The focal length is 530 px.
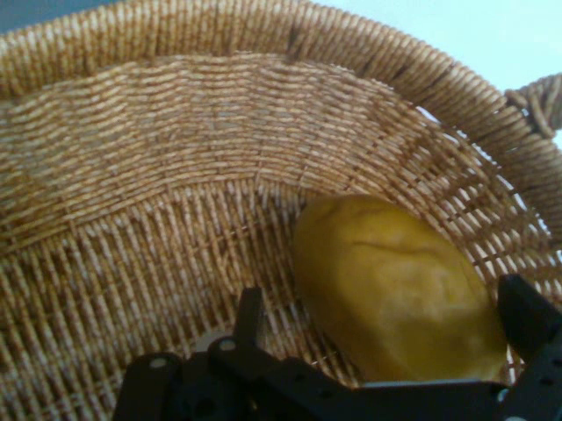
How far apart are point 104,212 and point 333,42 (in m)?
0.111

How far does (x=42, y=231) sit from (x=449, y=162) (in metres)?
0.163

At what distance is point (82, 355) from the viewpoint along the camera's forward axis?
20.3 centimetres

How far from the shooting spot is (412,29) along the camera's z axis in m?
0.282

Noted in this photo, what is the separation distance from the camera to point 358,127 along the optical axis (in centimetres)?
22.2

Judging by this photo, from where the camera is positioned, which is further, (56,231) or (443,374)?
(56,231)

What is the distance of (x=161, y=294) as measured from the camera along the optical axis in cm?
21.4

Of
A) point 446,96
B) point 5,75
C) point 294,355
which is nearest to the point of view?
point 5,75

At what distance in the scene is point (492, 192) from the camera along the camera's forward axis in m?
0.210

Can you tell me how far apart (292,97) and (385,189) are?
0.201ft

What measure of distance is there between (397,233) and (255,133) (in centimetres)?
7.7

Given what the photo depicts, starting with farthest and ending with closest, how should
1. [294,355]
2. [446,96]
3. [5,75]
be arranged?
1. [294,355]
2. [446,96]
3. [5,75]

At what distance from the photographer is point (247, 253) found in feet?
0.736

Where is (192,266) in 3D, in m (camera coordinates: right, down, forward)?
(-0.037, 0.023, 0.218)

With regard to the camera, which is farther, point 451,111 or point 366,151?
point 366,151

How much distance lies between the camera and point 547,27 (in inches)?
11.87

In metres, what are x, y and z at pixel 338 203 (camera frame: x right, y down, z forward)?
(0.021, -0.002, 0.195)

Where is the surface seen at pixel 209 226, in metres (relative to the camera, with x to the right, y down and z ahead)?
(-0.031, 0.007, 0.224)

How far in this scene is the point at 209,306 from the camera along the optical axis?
21.7 centimetres

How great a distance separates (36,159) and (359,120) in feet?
0.410

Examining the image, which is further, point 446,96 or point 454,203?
point 454,203

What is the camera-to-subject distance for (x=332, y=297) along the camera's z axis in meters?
0.183

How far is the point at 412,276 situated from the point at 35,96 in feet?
0.448
